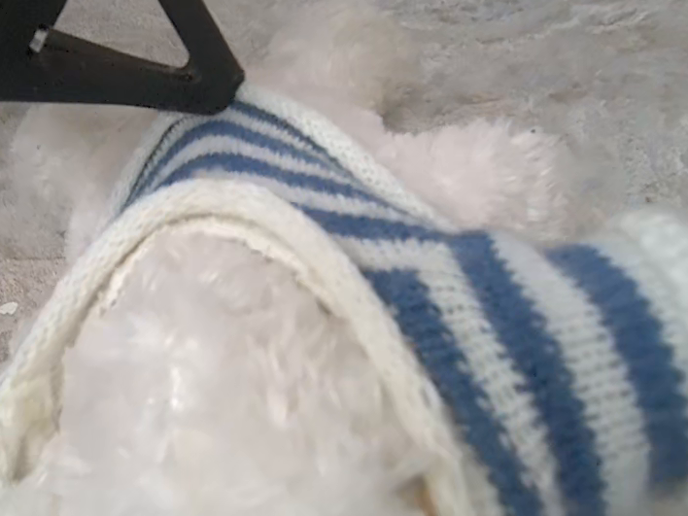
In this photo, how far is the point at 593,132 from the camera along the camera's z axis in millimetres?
338

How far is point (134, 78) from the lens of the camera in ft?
0.603

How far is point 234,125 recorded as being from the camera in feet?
0.653

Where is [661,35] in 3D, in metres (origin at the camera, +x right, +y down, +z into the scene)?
(0.150, -0.101, 0.378)

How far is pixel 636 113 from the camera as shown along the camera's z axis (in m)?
0.346

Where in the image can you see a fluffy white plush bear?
(210, 491)

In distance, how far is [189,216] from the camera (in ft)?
0.356

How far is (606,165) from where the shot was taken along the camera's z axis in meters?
0.326

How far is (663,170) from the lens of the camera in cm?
32.4

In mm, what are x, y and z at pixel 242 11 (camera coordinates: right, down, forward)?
(-66, -138, 403)

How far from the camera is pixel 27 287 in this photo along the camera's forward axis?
282 millimetres
